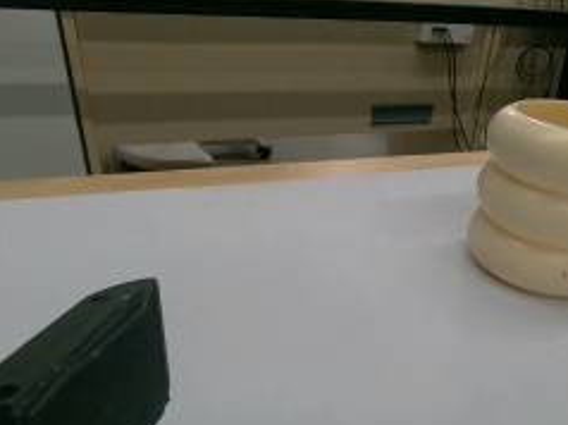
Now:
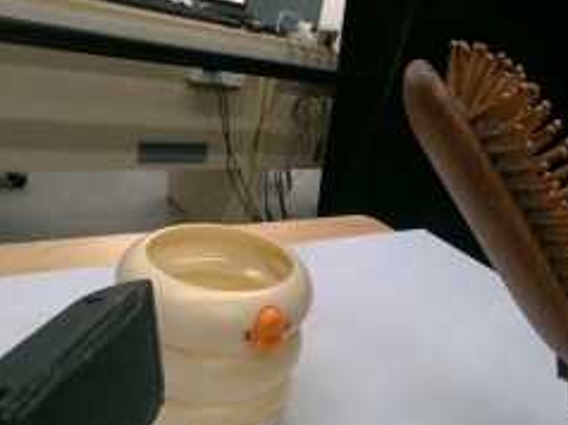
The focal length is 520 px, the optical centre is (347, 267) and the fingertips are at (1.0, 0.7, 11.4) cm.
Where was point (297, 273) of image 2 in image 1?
out of view
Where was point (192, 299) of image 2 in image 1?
out of view
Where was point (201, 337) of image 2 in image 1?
out of view
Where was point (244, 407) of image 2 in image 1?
out of view
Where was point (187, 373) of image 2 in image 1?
[550, 217]
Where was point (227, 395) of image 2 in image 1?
out of view
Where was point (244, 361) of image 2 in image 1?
out of view
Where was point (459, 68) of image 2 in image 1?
out of view
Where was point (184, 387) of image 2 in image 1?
[548, 230]
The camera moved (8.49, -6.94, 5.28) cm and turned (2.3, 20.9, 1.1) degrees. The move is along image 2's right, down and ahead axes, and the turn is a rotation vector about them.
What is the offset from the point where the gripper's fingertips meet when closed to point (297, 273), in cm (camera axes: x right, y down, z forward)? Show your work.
Same point in image 1: out of view, so can't triangulate
Depth ~ 27.7 cm
Right of the camera = (x - centre x) * depth / focal length = (297 - 347) * 27.7 / 520 = -2.7 cm
Down from the camera = (y - centre y) * depth / focal length = (273 - 267) * 27.7 / 520 = 0.3 cm
Offset = (right, down, depth) - fingertips = (-2.7, 0.3, 27.7) - (1.0, 0.7, 11.4) = (-3.7, -0.4, 16.3) cm
Would the fingertips close on that exact spot? no
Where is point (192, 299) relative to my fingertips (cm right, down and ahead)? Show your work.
Same point in image 1: out of view, so can't triangulate
Depth ~ 23.8 cm
Right of the camera = (x - centre x) * depth / focal length = (192 - 347) * 23.8 / 520 = -7.1 cm
Down from the camera = (y - centre y) * depth / focal length = (299 - 267) * 23.8 / 520 = 1.5 cm
Offset = (right, down, depth) - fingertips = (-7.1, 1.5, 23.8) - (1.0, 0.7, 11.4) = (-8.1, 0.8, 12.4) cm
Would the fingertips close on that exact spot? no
